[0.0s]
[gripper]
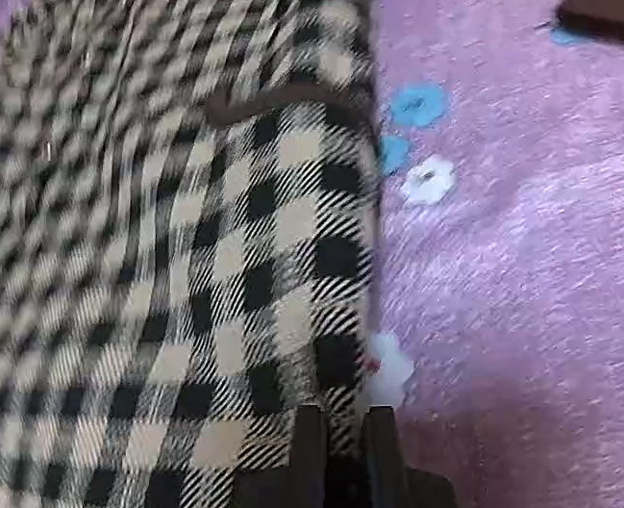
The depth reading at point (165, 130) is 25.5 cm.
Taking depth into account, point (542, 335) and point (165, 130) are 18.4 cm apart.
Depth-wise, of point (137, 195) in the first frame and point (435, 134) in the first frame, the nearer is point (435, 134) in the first frame.
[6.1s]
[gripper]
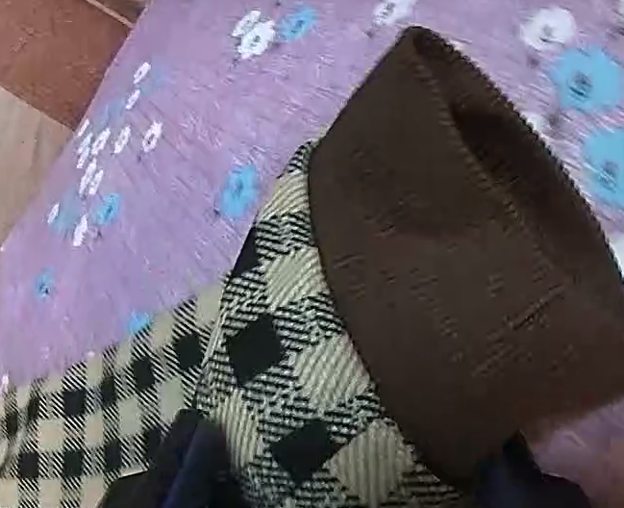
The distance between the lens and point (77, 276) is 32.2 cm.
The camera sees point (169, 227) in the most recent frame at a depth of 26.0 cm.
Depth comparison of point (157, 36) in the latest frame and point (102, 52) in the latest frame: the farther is point (102, 52) in the latest frame.
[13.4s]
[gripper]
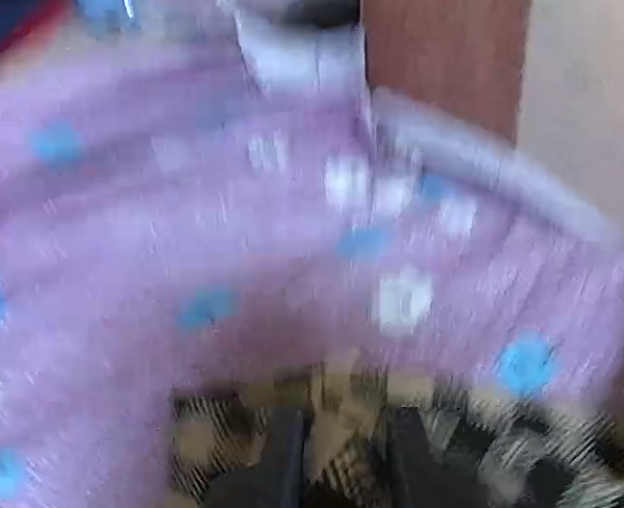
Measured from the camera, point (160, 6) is 33.4 cm away.
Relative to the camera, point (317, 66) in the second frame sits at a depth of 22.9 cm.
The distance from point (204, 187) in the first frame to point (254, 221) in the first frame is 3.7 cm.
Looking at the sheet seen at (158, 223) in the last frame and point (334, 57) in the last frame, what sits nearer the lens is the sheet seen at (158, 223) in the last frame.
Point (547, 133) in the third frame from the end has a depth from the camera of 17.8 cm.
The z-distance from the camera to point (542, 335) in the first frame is 14.1 cm.
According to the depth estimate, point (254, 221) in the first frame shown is 18.2 cm from the camera.
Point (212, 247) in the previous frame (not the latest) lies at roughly 22.7 cm from the camera.
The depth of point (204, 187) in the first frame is 21.0 cm.
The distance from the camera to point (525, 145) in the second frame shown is 9.3 cm.
